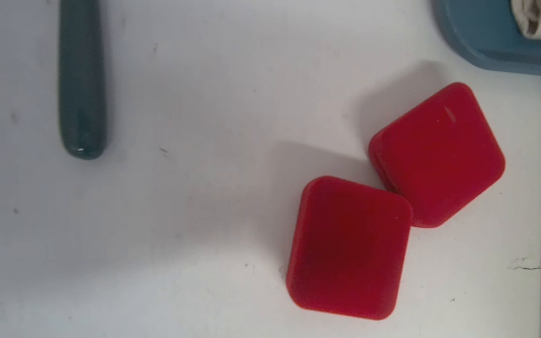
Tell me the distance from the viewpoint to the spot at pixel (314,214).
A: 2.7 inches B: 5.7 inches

B: 5.7 inches

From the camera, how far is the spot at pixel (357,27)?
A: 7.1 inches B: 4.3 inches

A: 7.1 inches

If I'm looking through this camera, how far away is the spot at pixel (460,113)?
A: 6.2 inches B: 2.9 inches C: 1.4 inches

A: 6.2 inches

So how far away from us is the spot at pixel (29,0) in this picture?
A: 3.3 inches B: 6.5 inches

B: 6.5 inches

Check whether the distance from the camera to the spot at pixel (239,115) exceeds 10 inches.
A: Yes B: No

B: No

